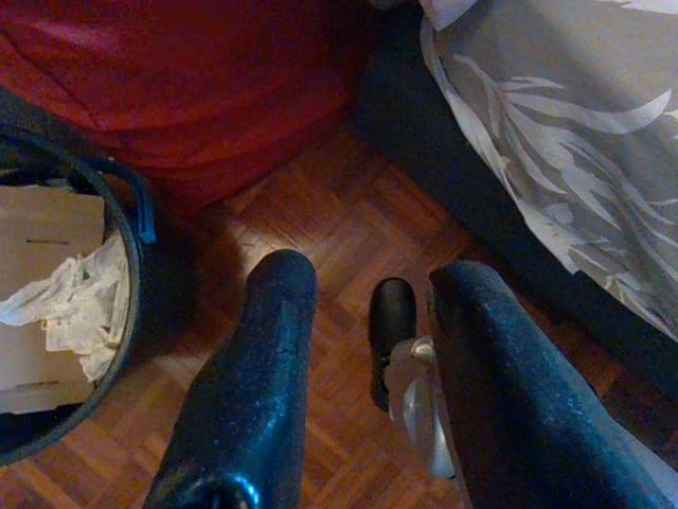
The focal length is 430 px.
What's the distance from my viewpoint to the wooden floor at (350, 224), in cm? Depth: 67.7 centimeters.
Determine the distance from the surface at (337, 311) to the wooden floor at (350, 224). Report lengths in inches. Around 5.4 inches.
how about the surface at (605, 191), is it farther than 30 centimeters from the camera Yes.
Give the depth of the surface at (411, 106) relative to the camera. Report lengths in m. I'd say 0.486 meters.
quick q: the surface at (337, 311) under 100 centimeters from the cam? Yes.
